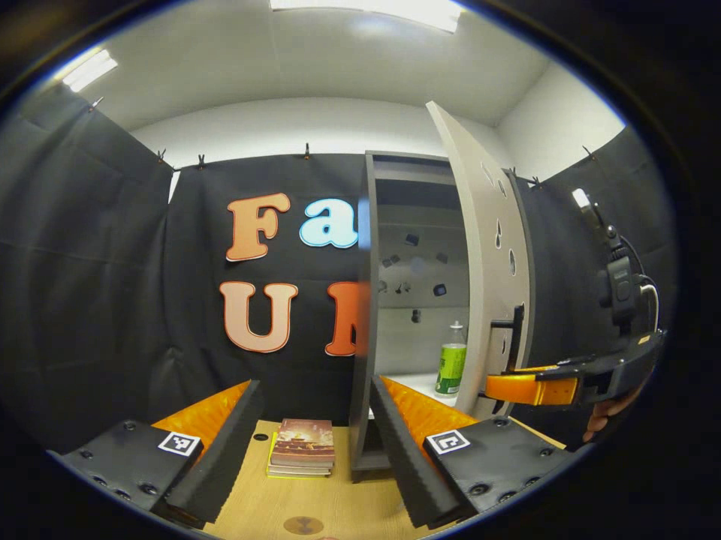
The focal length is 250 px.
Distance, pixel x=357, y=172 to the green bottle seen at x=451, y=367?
99.2 centimeters.

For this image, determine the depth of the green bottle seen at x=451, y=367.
51.0 centimeters.

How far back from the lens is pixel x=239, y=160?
99.1 centimeters.

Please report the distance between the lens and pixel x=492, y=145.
175.9 centimeters.

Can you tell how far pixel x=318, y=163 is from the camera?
105.1 centimeters.

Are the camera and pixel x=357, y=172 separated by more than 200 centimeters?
No.

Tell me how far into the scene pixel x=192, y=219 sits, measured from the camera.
88.3 centimeters.

